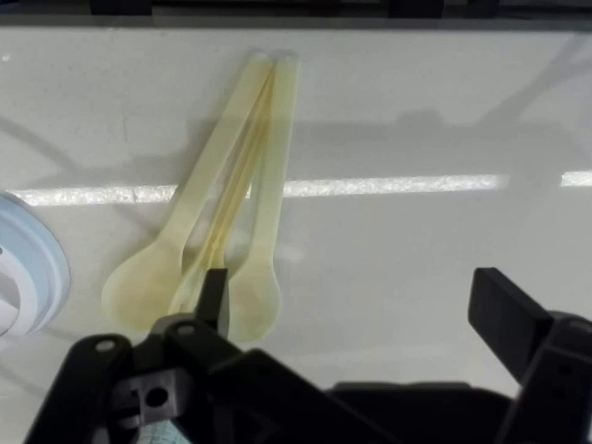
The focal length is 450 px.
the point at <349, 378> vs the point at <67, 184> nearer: the point at <67, 184>
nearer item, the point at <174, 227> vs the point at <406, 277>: the point at <174, 227>
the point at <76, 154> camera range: 18.4 centimetres
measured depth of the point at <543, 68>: 20.7 centimetres
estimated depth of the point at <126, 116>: 18.1 centimetres
